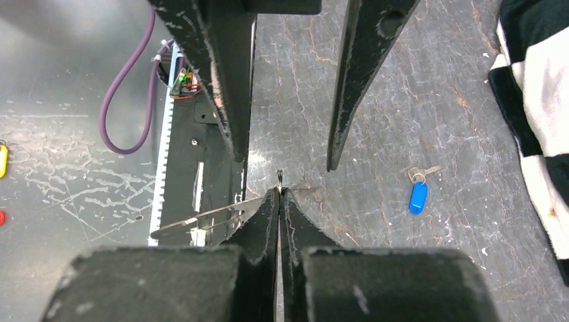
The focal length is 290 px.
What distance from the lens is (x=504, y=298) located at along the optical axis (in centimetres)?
40.4

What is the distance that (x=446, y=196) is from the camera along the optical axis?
16.88 inches

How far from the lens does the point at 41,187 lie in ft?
1.357

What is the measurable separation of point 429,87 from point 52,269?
61.4cm

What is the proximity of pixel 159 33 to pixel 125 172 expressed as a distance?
0.229 meters

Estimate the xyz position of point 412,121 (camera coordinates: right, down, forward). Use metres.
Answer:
(0.202, -0.064, 0.449)

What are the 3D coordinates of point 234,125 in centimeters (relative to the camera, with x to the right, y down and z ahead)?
(-2.3, -1.8, 13.9)

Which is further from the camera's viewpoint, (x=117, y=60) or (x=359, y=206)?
(x=117, y=60)

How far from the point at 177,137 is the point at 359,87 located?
0.368m

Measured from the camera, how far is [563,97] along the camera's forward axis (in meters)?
0.375

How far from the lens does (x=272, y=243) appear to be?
8.2 cm

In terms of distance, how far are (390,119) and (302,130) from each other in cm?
13.8

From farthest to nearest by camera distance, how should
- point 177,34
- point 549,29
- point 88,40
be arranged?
1. point 88,40
2. point 549,29
3. point 177,34

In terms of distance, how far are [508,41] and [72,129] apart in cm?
68.0

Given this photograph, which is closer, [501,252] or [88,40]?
[501,252]

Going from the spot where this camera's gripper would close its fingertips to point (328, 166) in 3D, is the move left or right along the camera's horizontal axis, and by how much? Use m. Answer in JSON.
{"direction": "right", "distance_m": 0.026}

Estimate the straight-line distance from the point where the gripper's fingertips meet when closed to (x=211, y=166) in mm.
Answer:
295

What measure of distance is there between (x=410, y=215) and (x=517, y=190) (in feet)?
0.557

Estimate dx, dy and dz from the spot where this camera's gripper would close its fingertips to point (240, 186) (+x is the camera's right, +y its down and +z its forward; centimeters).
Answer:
(-6.0, 1.9, 27.4)

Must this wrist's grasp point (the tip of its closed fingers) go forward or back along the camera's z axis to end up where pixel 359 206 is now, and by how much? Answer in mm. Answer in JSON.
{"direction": "forward", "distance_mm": 273}

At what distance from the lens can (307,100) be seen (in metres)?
0.451

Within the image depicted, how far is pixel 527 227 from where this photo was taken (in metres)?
0.423

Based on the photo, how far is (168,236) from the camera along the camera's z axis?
40.6 centimetres

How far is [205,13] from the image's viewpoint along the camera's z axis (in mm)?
98

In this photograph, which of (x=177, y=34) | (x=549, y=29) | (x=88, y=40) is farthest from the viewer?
(x=88, y=40)

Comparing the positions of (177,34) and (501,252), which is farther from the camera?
(501,252)

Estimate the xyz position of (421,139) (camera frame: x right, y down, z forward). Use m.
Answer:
(0.212, -0.035, 0.444)
